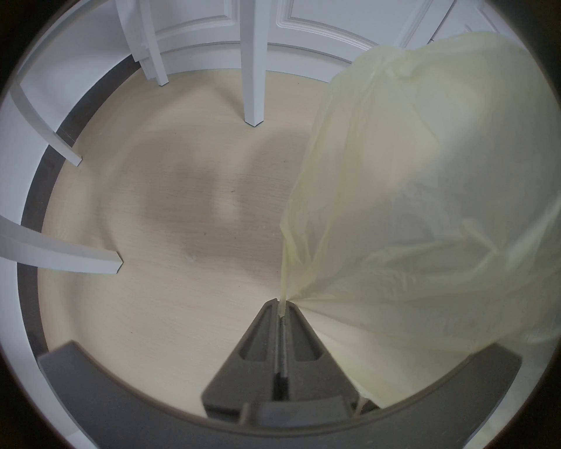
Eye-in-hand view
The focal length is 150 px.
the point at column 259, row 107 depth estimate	21.0 centimetres.
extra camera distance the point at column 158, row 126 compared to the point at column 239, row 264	4.1 centimetres.
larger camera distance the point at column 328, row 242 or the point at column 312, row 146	The point at column 312, row 146.
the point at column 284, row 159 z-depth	23.1 centimetres.
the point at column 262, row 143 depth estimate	23.4 centimetres.
